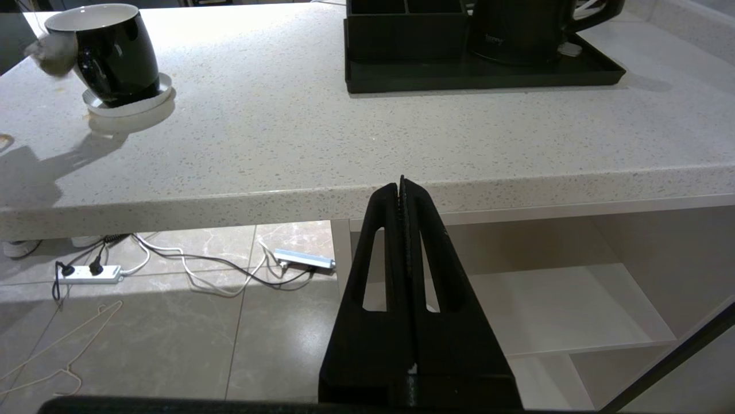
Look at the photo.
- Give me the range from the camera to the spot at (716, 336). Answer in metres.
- Depth: 0.632 metres.
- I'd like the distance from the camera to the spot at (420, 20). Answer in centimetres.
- Close to 48.3 centimetres.
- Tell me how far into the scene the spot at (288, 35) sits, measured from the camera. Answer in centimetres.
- 59.8 centimetres or so.
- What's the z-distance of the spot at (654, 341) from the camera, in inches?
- Roughly 25.3 inches.
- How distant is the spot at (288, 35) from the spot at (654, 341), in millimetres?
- Best guess: 810 millimetres.
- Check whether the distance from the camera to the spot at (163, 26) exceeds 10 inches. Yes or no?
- yes
